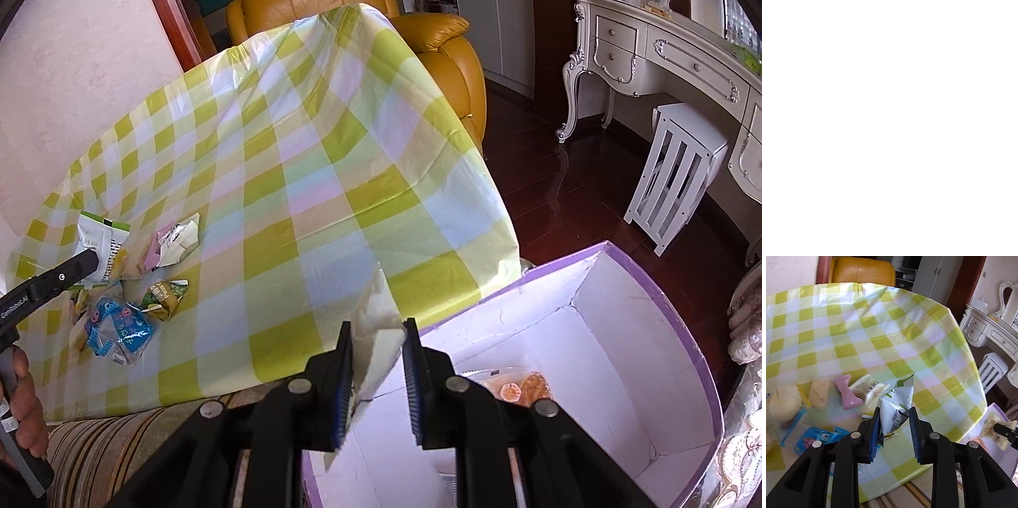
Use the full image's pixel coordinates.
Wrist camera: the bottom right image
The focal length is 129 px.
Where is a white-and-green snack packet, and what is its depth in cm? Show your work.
Position in the image: (899, 397)
Edges: (880, 403), (910, 408)
Size in the image = √((910 - 880)² + (408 - 403)²) = 30 px
True size ≈ 2.7 cm
Depth = focal length × true size / size in the image = 129 × 2.7 / 30 = 11.6 cm
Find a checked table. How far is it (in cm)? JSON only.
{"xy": [874, 328], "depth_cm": 40.1}
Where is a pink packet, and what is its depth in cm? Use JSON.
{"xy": [848, 392], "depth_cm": 21.1}
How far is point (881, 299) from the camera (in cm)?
44.6
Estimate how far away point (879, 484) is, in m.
0.143
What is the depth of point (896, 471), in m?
0.164
